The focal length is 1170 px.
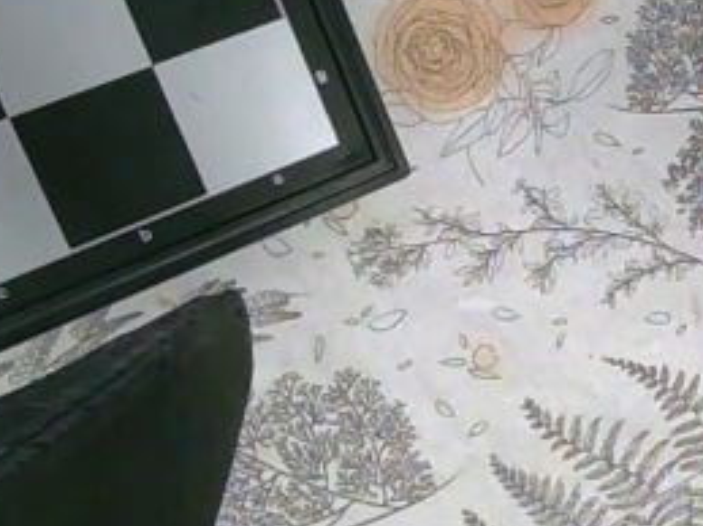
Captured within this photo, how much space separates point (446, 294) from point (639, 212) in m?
0.07

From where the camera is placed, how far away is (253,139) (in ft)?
1.02

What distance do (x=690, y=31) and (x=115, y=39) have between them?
174mm

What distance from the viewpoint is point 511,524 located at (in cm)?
35.7

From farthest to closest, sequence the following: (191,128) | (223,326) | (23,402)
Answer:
(191,128), (223,326), (23,402)

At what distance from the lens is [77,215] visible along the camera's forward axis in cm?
30.5

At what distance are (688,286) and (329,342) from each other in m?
0.12

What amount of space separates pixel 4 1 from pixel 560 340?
0.18m

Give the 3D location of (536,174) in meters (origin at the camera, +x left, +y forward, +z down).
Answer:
(-0.056, 0.350, -0.027)

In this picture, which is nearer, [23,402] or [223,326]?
[23,402]

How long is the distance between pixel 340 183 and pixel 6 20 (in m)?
0.09

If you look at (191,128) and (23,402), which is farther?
(191,128)

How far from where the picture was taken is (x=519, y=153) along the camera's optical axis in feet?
1.15

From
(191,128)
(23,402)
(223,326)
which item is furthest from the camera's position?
(191,128)

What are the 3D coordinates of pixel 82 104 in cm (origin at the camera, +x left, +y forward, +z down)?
(6.4, 30.3, -3.9)

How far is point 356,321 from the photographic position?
1.123 ft

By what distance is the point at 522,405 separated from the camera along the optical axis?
355mm

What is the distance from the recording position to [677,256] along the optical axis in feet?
1.19

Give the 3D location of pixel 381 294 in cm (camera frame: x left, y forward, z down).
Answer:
(-1.0, 34.3, 0.9)

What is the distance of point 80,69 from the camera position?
0.30 metres

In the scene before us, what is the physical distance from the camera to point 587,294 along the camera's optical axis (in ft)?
1.17

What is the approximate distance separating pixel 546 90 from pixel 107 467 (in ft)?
0.85
